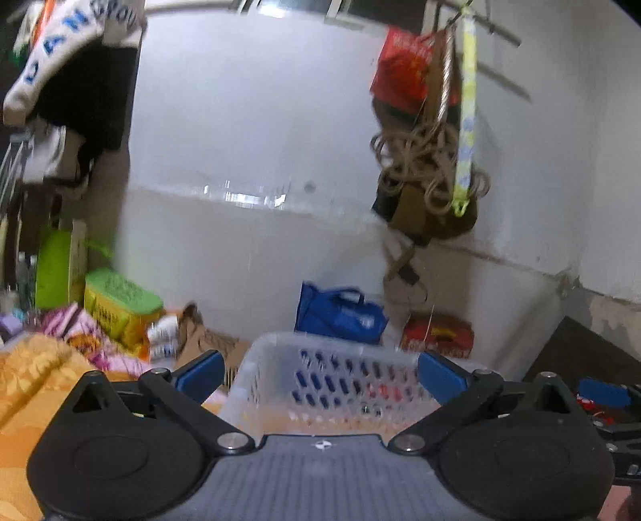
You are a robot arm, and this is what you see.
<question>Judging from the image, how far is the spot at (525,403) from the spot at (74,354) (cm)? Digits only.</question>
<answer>88.1</answer>
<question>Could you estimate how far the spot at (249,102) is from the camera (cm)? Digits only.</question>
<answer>76.5</answer>
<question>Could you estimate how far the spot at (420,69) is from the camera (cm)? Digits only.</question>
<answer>59.0</answer>
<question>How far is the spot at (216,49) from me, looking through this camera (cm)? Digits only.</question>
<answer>70.0</answer>
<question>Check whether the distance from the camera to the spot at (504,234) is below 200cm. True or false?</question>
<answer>True.</answer>
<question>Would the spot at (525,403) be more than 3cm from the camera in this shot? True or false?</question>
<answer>True.</answer>
